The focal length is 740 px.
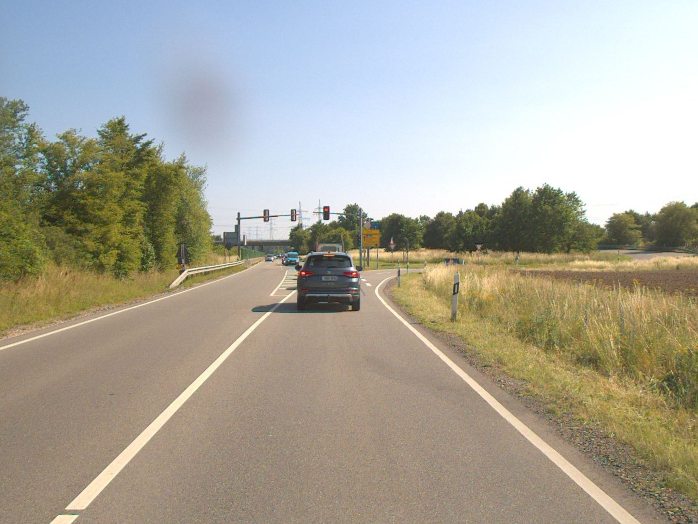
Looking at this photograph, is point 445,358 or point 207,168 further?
point 207,168

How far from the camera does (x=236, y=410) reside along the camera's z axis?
7220 millimetres

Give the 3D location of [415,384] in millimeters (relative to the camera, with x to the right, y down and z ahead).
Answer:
(794, 1389, 8861)

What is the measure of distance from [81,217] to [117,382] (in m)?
24.3

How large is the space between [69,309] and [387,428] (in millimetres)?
15310

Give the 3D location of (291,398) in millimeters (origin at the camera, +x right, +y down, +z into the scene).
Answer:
(-610, 1394, 7929)

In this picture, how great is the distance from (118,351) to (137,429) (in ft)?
17.7

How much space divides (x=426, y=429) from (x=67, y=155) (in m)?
28.4

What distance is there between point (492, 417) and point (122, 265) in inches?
1157

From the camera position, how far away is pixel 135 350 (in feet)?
38.0

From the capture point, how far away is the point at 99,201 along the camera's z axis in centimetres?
3134

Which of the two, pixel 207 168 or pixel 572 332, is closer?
pixel 572 332

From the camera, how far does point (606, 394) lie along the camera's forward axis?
8.23m

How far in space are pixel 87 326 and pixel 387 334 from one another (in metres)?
6.33

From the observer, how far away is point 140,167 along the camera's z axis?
36453 millimetres

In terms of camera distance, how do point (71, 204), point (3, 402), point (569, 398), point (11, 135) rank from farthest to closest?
point (71, 204)
point (11, 135)
point (569, 398)
point (3, 402)

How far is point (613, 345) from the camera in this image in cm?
1066

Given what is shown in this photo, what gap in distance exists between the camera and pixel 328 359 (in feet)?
35.9

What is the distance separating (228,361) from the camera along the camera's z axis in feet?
34.7

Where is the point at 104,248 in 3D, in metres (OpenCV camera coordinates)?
(-10.59, -0.57, 31.89)

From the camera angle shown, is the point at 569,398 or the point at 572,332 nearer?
the point at 569,398

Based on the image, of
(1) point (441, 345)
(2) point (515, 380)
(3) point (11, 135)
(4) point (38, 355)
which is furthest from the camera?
(3) point (11, 135)

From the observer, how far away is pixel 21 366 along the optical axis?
32.3 ft
